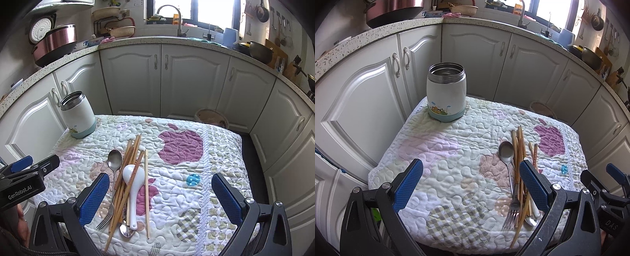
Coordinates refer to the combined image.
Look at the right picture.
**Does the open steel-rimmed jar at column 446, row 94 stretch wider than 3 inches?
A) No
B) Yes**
B)

